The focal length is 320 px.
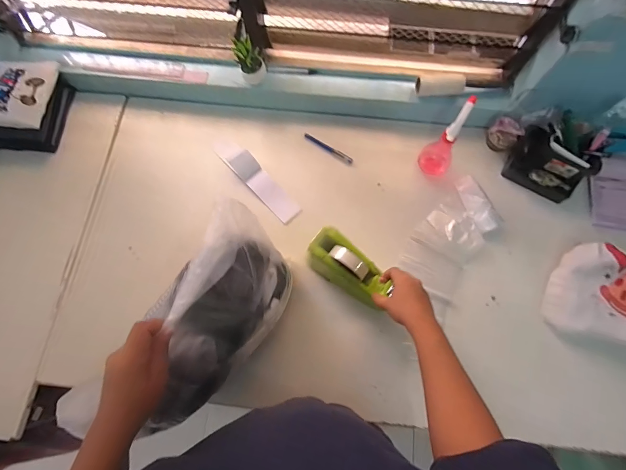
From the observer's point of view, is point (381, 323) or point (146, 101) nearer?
point (381, 323)

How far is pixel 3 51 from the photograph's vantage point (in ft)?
2.461

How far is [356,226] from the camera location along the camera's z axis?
2.390 ft

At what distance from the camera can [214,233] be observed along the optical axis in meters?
0.413

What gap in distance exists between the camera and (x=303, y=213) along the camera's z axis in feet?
2.420

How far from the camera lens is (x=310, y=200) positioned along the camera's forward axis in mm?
746

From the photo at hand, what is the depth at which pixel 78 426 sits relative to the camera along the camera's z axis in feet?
1.175

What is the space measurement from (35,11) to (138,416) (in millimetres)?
1127

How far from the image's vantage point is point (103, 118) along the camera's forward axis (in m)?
0.808

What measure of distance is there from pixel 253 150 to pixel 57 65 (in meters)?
0.503

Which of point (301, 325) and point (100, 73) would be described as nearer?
point (301, 325)

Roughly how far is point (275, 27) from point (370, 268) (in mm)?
613

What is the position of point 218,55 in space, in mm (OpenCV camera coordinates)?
(-235, -446, 792)

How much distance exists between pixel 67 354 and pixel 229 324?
1.540ft

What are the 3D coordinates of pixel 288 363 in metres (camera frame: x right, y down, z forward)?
(-0.050, 0.268, 0.666)

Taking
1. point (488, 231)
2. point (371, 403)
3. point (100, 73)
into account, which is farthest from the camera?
point (100, 73)

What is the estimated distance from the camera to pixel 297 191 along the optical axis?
0.751 metres

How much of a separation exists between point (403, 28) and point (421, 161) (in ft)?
1.014

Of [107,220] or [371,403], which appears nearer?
[371,403]

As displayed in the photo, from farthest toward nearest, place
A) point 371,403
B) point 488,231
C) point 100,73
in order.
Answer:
point 100,73 > point 488,231 > point 371,403

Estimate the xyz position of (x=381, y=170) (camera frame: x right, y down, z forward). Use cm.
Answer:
(16.4, -15.5, 76.6)

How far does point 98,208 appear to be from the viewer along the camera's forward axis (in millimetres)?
745

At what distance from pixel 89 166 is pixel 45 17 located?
1.693 ft
